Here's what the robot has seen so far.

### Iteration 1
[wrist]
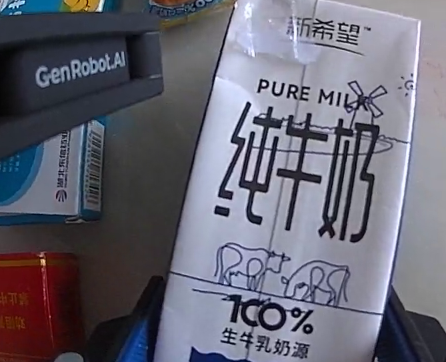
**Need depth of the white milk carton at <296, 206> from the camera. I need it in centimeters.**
About 9.1 centimeters

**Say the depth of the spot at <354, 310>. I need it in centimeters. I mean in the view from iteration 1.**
About 8.5 centimeters


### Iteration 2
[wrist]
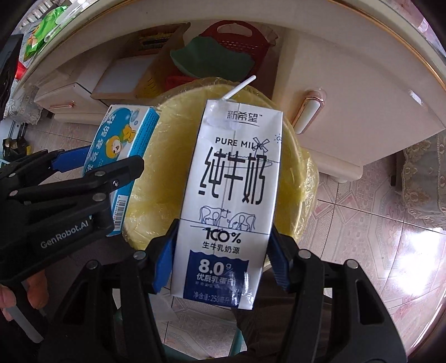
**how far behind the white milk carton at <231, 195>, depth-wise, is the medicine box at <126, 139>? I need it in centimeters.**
About 2.6 centimeters

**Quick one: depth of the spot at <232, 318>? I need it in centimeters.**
About 41.4 centimeters

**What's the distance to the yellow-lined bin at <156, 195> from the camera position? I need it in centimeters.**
About 28.7 centimeters

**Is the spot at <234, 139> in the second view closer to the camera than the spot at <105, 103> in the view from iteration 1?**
No

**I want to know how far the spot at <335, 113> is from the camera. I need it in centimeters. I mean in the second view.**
About 19.5 centimeters

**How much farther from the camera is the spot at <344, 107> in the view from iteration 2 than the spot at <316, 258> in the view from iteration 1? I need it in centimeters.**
8.5 centimeters

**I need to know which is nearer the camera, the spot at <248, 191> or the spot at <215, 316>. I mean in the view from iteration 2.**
The spot at <248, 191>

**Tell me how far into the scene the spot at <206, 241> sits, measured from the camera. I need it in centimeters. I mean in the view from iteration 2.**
About 8.9 centimeters

